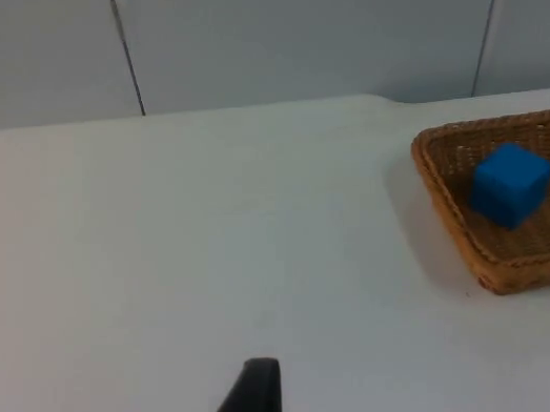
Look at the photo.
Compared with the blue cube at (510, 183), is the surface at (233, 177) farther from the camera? yes
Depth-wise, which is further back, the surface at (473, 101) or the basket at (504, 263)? The surface at (473, 101) sits farther back.
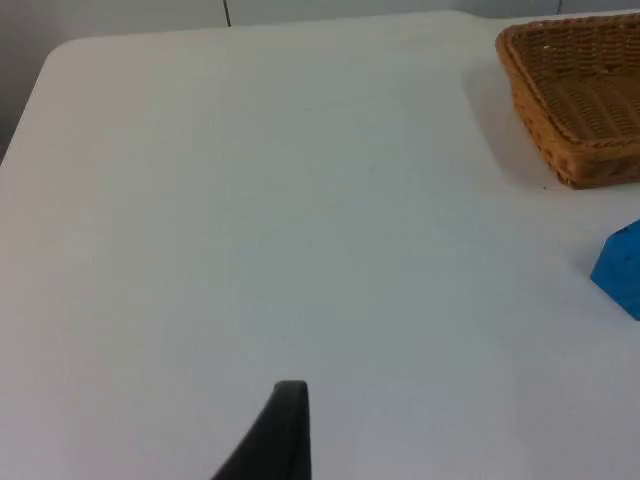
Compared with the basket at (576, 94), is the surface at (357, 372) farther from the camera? no
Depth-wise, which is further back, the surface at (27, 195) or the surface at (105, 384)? The surface at (27, 195) sits farther back.
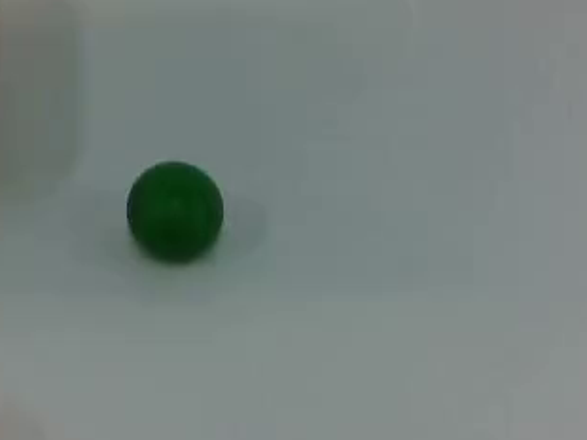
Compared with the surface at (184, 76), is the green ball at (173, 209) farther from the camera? no
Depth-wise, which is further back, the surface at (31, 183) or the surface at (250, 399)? The surface at (31, 183) sits farther back.
